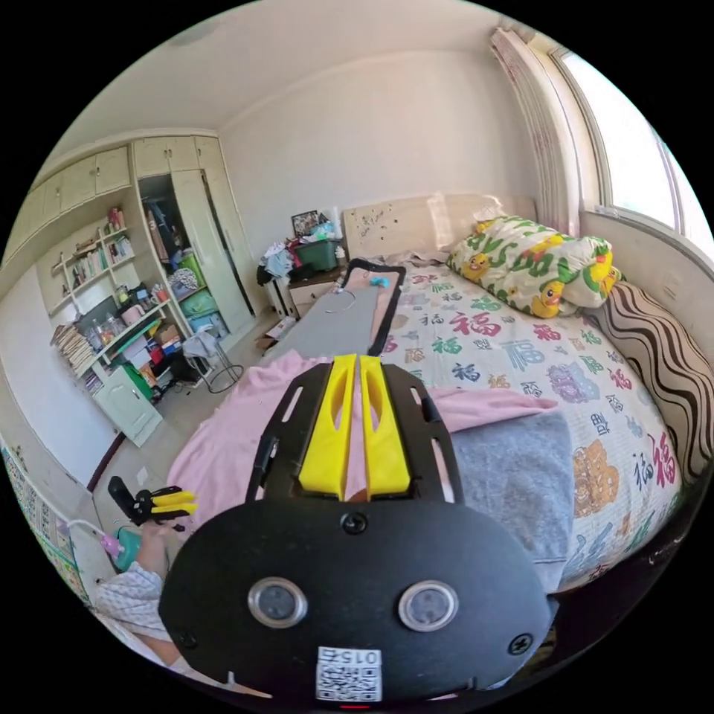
> How much distance separates the camera from the spot at (187,274)?
A) 1.74 metres
B) 0.57 metres
C) 0.99 metres
A)
> Determine whether the spot at (309,176) is positioned at a distance of less than 3 metres from the camera.
A) Yes
B) No
A)
> The spot at (395,213) — depth?
A) 1.78 metres
B) 0.99 metres
A)
> I want to know how far the spot at (442,278) is from the camera.
A) 1.31 metres
B) 1.97 metres
C) 2.98 metres
D) 0.87 metres
A)
> Tell me the distance from the viewpoint to the spot at (372,237).
A) 1.36 metres
B) 1.95 metres
B)
